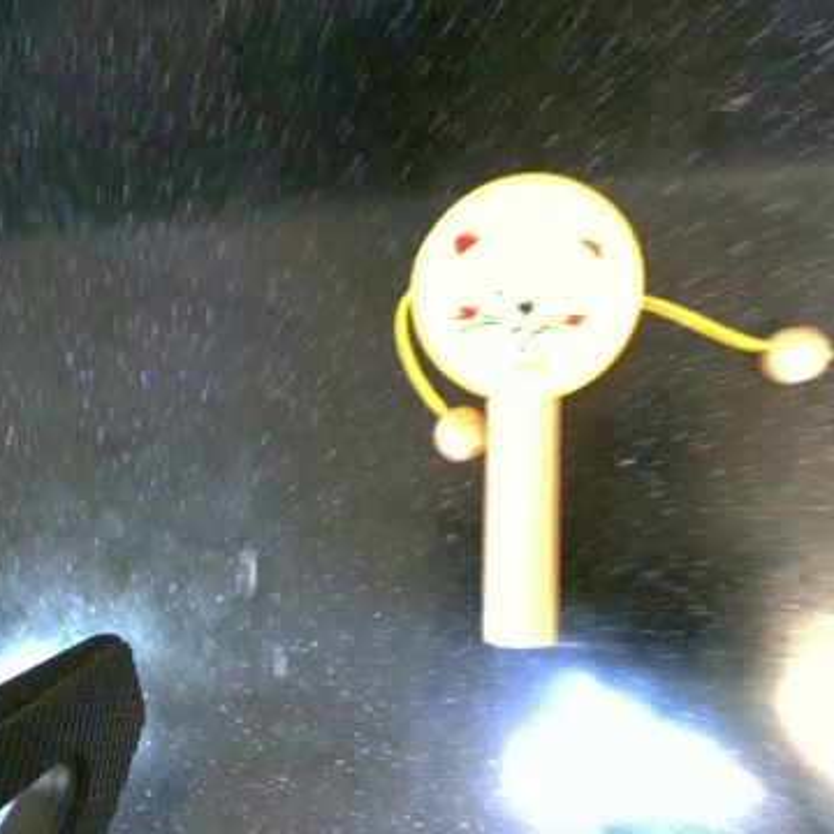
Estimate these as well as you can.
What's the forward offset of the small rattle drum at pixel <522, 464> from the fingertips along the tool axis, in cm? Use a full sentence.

Along the tool axis, the small rattle drum at pixel <522, 464> sits beyond the tool tip by 6.1 cm.

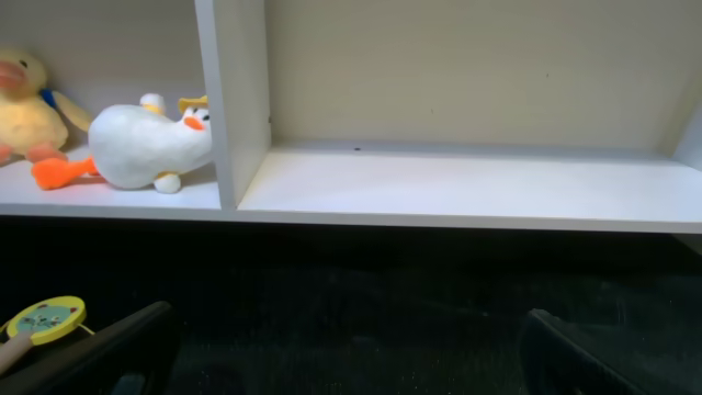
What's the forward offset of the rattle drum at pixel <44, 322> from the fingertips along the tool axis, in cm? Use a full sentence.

Along the tool axis, the rattle drum at pixel <44, 322> sits beyond the tool tip by 12.7 cm.

